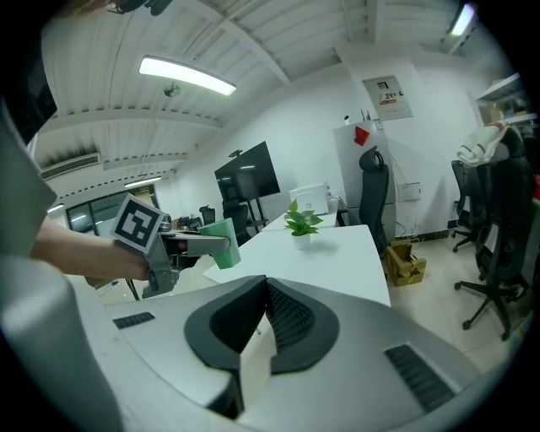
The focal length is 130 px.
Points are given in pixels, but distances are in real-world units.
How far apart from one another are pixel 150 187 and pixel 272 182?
464.7 centimetres

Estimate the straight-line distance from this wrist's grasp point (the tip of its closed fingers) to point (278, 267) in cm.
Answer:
45.6

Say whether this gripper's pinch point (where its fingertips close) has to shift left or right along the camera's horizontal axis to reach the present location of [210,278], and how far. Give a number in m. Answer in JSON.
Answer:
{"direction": "left", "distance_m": 0.270}

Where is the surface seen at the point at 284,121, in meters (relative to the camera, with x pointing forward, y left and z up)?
(1.697, -0.275, 1.455)

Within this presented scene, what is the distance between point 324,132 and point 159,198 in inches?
201.66

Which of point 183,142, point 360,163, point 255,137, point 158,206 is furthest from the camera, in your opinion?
point 158,206

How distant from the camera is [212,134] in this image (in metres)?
2.52

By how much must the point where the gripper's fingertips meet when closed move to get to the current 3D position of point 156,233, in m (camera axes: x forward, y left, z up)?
(0.036, 0.145, 0.028)

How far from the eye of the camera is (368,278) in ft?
1.00

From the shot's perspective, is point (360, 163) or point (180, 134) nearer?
point (360, 163)

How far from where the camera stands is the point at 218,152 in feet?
8.38

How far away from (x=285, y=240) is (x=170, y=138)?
3.27 m

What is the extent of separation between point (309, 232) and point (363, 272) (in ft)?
0.95

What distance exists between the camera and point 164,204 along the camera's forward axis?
3.83 meters

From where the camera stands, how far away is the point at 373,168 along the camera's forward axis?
2.307 ft

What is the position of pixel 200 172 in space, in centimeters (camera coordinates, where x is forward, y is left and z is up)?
(306.9, 177.0, 113.1)

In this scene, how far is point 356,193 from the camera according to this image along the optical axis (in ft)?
3.60

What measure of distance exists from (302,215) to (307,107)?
1.84 meters

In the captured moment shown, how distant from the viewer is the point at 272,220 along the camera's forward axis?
2.35m

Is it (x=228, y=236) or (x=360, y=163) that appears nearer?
(x=228, y=236)

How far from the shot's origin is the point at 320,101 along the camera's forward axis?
1.35 m

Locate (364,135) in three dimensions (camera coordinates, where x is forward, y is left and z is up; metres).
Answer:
(0.887, -0.904, 0.736)

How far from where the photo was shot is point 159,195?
3689mm

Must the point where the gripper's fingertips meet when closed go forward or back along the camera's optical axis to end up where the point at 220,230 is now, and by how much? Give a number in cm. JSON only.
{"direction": "forward", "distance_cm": 11.5}

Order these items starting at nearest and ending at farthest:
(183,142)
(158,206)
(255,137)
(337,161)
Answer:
1. (337,161)
2. (255,137)
3. (183,142)
4. (158,206)

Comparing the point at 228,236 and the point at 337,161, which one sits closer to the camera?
the point at 228,236

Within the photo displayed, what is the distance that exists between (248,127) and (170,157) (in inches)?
98.09
